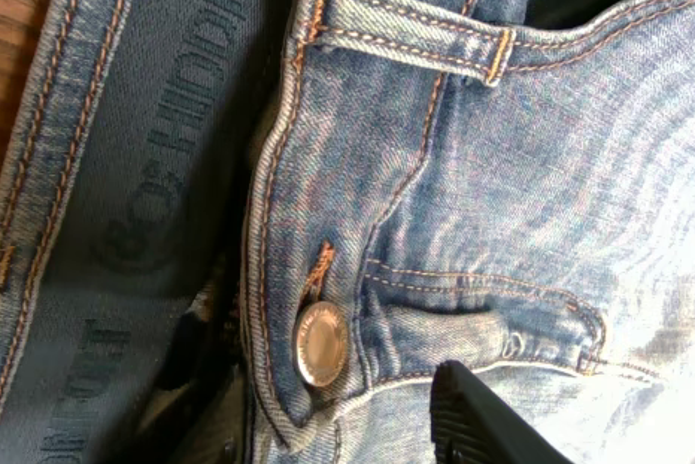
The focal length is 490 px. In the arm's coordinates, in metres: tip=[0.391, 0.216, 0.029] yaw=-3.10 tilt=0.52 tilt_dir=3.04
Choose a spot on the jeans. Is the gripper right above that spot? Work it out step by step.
Jeans: at (539, 158)
Where the gripper would land: (286, 298)
Offset right in the picture ≈ 0.089 m
Offset up in the picture ≈ 0.014 m
Picture right, in the arm's axes = (cos(yaw), sin(yaw)) = (cos(-3.10), sin(-3.10)) = (-0.999, -0.042)
Picture up, in the arm's axes = (-sin(yaw), cos(yaw)) = (0.042, -0.999)
Move = offset right × picture right + offset up × picture up = 0.089 × (-0.999, -0.042) + 0.014 × (0.042, -0.999) = (-0.088, -0.018) m
New position = tip + move = (0.391, 0.216) + (-0.088, -0.018) = (0.303, 0.198) m
Length of the move = √((-0.088)² + (-0.018)²) = 0.090 m
Lined up (within 0.02 m)? 0.090 ≥ 0.02, so no
